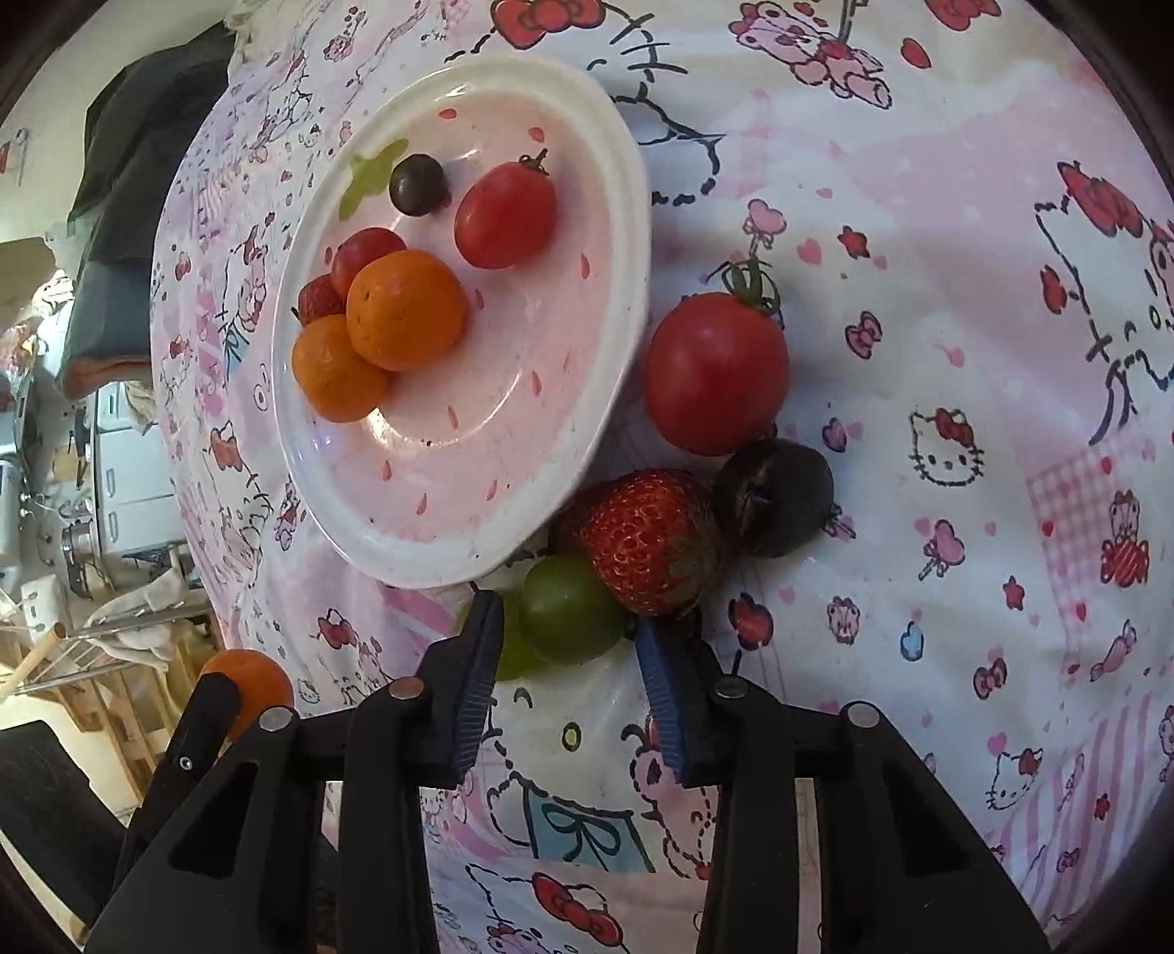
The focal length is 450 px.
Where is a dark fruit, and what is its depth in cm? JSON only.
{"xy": [772, 492], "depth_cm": 8.2}
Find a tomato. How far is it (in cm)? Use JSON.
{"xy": [507, 213], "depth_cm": 11.3}
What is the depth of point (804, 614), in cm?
9.1
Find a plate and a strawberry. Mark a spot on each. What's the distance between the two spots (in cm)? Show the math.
Plate: at (425, 492), depth ~ 16.4 cm
Strawberry: at (650, 538), depth ~ 9.2 cm
Gap in the image plane ~ 7.1 cm
Depth gap = 16.4 - 9.2 = 7.2 cm
Straight-line distance = sqrt(gap in the image plane**2 + depth gap**2) = sqrt(7.1**2 + 7.2**2) = 10.1 cm
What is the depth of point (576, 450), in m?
0.103
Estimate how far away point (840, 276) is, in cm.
7.2
